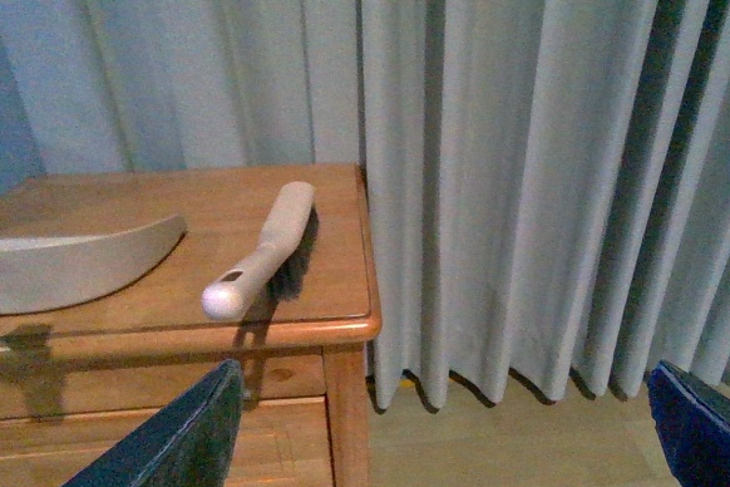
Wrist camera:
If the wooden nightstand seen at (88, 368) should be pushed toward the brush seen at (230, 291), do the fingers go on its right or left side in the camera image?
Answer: Left.
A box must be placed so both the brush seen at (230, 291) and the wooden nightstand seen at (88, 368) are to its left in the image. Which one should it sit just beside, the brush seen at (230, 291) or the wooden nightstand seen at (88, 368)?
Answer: The brush.
